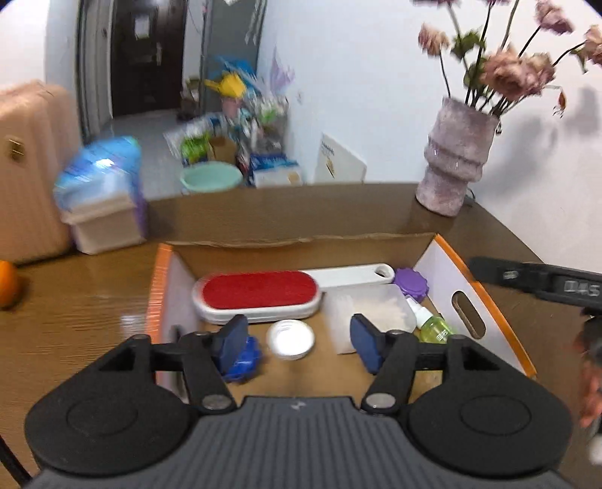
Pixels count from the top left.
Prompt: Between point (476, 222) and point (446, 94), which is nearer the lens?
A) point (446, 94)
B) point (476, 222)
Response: B

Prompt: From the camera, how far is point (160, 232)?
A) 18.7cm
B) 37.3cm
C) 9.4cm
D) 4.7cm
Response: B

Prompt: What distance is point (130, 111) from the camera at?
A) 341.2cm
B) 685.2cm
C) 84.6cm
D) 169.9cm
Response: A

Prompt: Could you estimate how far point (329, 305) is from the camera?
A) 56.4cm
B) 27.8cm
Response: B

